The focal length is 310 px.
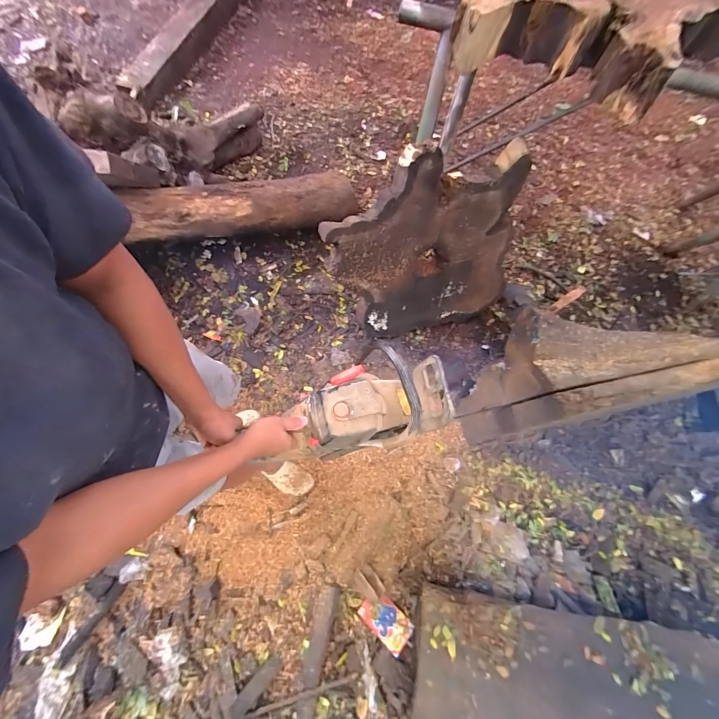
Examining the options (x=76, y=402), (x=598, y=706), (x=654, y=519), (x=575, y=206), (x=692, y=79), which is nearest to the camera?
(x=76, y=402)

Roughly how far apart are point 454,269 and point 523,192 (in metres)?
0.783

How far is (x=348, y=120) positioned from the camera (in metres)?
1.741

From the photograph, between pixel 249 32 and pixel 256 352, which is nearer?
pixel 256 352

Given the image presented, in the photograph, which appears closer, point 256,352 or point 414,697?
point 414,697

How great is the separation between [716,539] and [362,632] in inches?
49.13

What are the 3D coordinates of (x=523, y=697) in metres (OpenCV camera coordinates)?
(0.439, 0.905, 0.834)

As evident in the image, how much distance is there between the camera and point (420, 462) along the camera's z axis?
47.21 inches

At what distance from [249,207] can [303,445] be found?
1060 mm

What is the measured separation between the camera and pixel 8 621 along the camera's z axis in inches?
8.63

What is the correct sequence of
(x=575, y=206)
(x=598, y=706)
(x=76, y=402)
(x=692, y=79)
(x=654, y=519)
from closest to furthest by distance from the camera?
(x=76, y=402)
(x=692, y=79)
(x=598, y=706)
(x=654, y=519)
(x=575, y=206)

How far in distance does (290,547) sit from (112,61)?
2638 millimetres

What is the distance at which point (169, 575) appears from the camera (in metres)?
1.017

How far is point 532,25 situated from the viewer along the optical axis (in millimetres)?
714

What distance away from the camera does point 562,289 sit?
147.0 centimetres

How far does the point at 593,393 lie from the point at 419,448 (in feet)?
2.009

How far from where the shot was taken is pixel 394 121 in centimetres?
177.1

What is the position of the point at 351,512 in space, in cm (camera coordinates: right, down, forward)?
(-3.0, 54.9, 111.7)

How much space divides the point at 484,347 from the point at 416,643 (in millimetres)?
1078

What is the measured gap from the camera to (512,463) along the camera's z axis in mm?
1189

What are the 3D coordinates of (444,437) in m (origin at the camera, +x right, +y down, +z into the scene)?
(0.339, 0.313, 1.247)

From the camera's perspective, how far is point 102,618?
0.977 metres

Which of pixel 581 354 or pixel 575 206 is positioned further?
pixel 575 206
